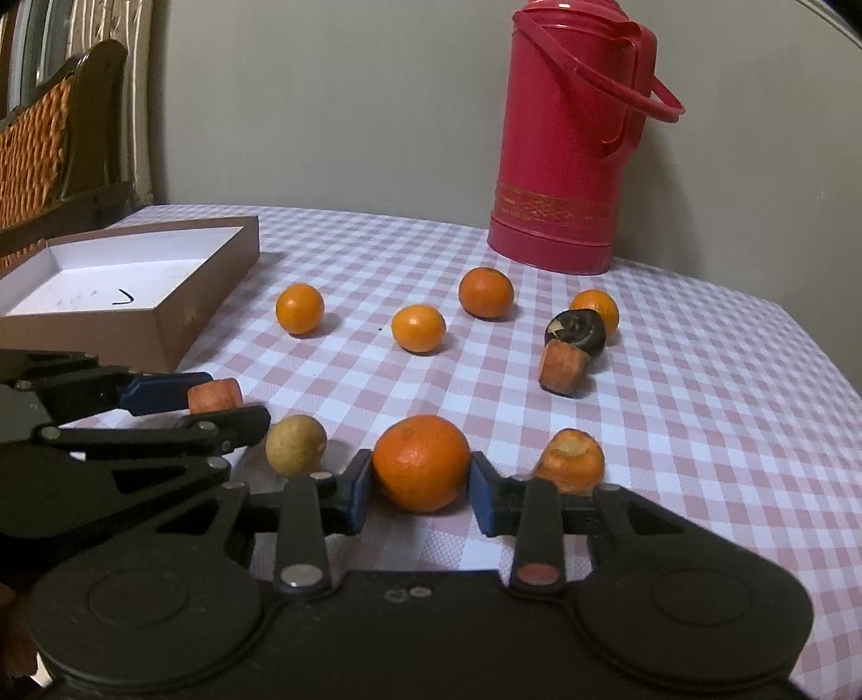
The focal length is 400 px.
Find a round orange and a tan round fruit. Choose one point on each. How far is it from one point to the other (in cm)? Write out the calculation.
Round orange: at (420, 460), depth: about 13.8 cm
Tan round fruit: at (297, 438), depth: about 15.4 cm
Offset in the image plane: about 4.9 cm
Depth offset = 15.4 - 13.8 = 1.6 cm
Total distance = sqrt(offset in the image plane^2 + depth offset^2) = sqrt(4.9^2 + 1.6^2) = 5.2 cm
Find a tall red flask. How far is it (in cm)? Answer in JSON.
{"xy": [582, 71], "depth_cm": 25.0}
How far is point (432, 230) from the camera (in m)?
0.495
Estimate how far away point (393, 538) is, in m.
0.144
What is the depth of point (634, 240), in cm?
49.4
